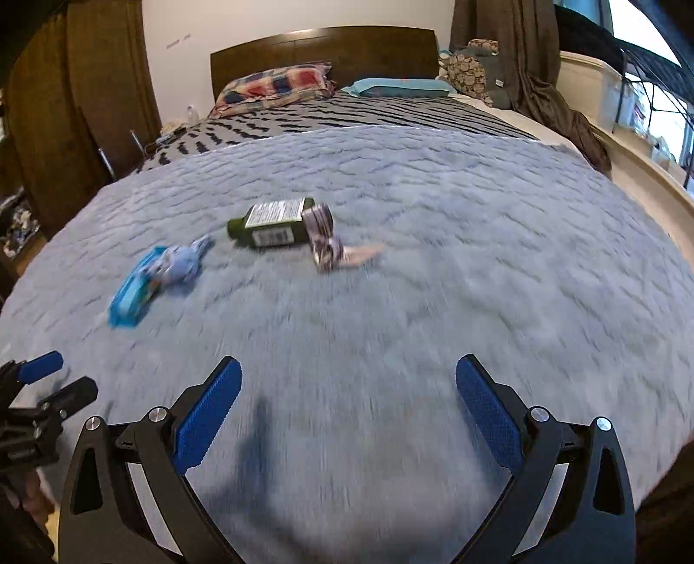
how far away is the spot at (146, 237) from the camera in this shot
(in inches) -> approximately 11.1 in
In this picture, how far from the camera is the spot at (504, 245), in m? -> approximately 0.204 m
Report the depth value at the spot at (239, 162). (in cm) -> approximately 43.4 cm
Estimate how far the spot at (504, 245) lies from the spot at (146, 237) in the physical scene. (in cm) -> approximately 41.5 cm
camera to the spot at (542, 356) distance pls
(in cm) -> approximately 12.5 cm
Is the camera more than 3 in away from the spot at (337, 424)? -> yes
